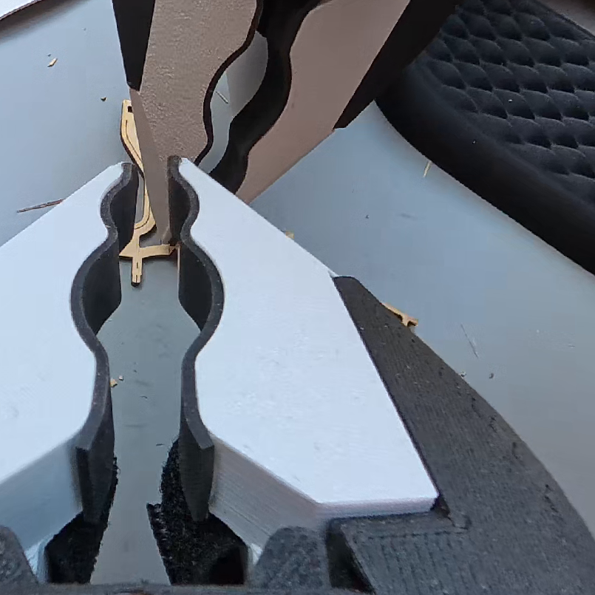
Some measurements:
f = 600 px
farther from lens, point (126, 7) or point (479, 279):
point (479, 279)
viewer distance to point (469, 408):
8.4 centimeters
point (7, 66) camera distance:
20.8 centimeters
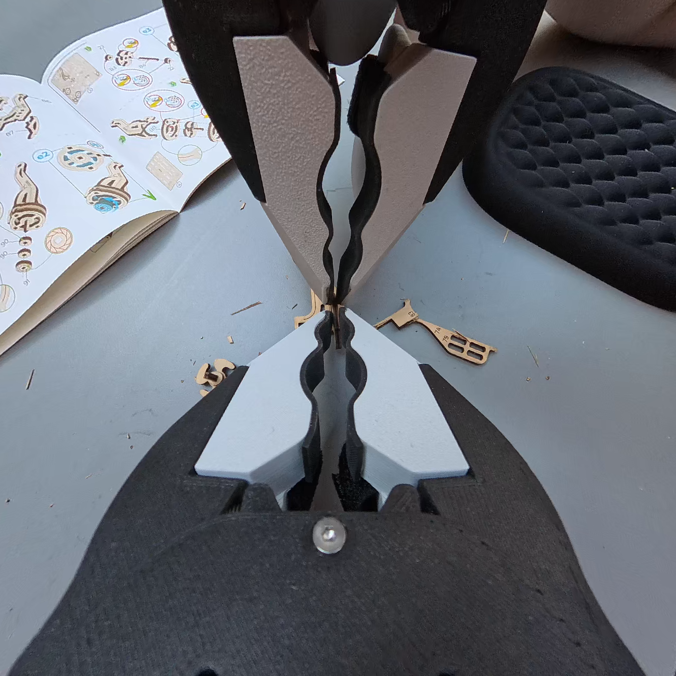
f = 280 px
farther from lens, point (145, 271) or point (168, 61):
point (168, 61)
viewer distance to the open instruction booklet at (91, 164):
16.5 centimeters
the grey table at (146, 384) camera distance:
15.2 centimeters
